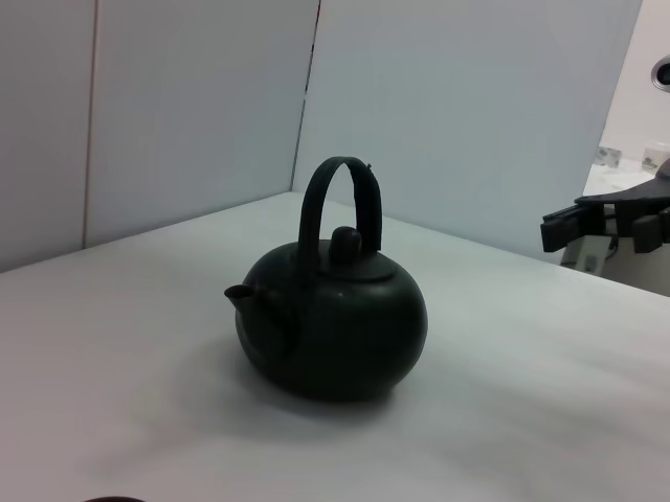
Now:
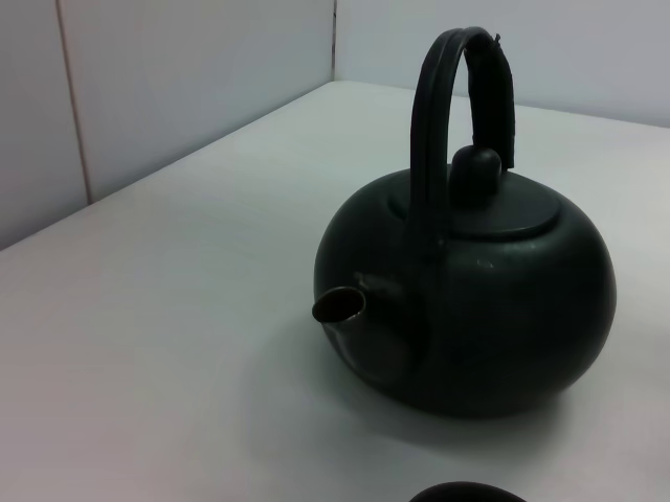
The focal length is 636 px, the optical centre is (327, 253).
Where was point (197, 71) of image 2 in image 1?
[182, 166]
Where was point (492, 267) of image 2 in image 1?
[343, 296]
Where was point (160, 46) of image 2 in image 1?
[158, 144]
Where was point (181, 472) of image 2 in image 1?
[128, 406]
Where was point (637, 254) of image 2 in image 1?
[479, 331]
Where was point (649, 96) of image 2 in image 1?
[529, 231]
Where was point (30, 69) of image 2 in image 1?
[63, 146]
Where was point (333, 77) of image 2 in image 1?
[291, 189]
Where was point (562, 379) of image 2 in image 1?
[383, 376]
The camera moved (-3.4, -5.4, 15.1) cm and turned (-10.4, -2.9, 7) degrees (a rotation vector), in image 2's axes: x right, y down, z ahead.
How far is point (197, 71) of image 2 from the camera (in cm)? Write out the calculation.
In image 1: (182, 166)
Lens distortion: small
Corrected for the turn = (182, 166) rotated by (10.4, 2.9, -7) degrees = (193, 63)
Disparity in y = 63 - 71 = -8 px, too small to triangulate
Depth by eye ≈ 54.4 cm
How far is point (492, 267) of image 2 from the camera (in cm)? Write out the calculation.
In image 1: (343, 296)
Lens distortion: small
Corrected for the turn = (343, 296) rotated by (10.4, 2.9, -7) degrees = (374, 176)
Disparity in x = 374 - 492 = -118 px
Pixels from centre = 374 - 327 = 47 px
Depth = (focal length * move right - pixels from centre * move ahead) / disparity = (636 * (-3.4) - 47 * 15.1) / (-118) = (-2162.4 - 709.7) / (-118) = -2872.1 / (-118) = 24.3 cm
